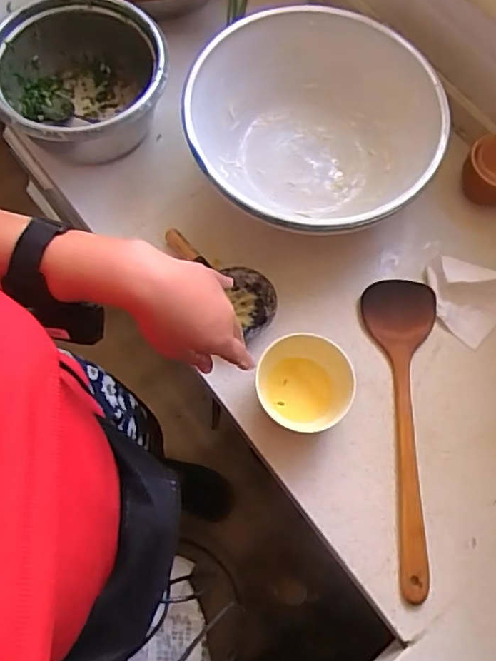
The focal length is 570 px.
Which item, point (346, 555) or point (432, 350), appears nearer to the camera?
point (346, 555)

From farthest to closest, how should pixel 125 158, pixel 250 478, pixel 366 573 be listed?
pixel 250 478, pixel 125 158, pixel 366 573

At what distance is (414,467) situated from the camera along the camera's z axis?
0.687 metres

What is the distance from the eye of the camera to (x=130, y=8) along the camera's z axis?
0.745 m

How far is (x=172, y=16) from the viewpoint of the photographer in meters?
0.864

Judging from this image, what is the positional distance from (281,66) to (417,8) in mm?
220

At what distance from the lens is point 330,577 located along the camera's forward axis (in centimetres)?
124.0

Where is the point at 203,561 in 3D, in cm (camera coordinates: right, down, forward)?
(-8.1, 42.1, 107.1)

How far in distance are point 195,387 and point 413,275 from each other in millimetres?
815

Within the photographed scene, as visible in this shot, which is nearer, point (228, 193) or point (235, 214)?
point (228, 193)

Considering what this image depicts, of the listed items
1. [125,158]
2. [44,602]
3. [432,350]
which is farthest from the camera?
[125,158]

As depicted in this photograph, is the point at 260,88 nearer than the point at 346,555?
No

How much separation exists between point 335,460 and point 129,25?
0.639 metres

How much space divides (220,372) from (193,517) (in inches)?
30.76

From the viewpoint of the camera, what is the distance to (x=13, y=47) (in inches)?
29.43

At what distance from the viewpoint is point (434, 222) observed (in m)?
0.808

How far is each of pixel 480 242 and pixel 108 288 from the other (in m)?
0.595

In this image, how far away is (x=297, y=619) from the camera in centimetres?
117.6

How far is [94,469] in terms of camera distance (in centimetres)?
43.0

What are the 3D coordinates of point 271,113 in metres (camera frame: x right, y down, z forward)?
(0.035, -0.319, 0.818)

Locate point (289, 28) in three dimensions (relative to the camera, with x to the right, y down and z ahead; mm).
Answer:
(57, -419, 767)

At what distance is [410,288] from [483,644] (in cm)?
41.0

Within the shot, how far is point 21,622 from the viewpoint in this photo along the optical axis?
302mm
